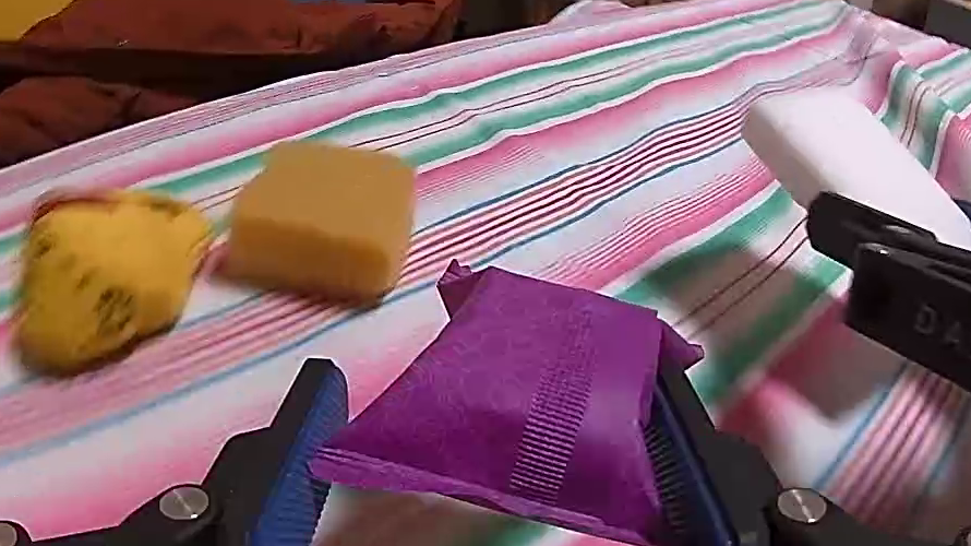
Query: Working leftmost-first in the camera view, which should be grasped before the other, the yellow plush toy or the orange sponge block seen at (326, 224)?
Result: the yellow plush toy
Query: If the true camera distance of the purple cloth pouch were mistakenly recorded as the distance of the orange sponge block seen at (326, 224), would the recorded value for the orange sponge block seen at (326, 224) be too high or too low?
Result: too low
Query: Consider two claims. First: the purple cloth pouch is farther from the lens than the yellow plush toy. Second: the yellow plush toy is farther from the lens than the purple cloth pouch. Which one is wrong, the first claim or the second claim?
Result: the first claim
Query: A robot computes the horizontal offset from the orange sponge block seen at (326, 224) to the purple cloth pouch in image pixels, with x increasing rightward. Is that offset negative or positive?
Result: positive
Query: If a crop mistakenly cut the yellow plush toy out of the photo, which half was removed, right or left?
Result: left
